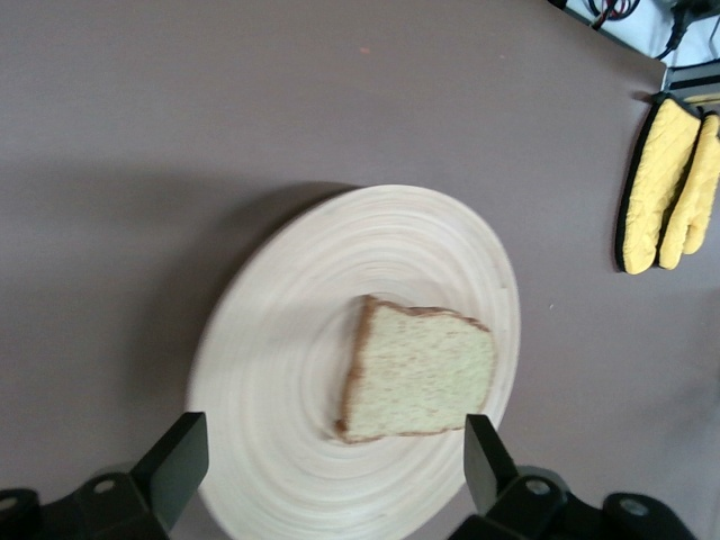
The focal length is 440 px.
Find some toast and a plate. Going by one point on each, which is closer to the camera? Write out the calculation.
Toast: at (419, 371), depth ≈ 36.7 cm
Plate: at (281, 371), depth ≈ 31.3 cm
Compare the depths: 31.3 < 36.7
Answer: plate
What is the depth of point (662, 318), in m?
0.698
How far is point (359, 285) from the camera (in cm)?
33.9
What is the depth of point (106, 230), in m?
0.252
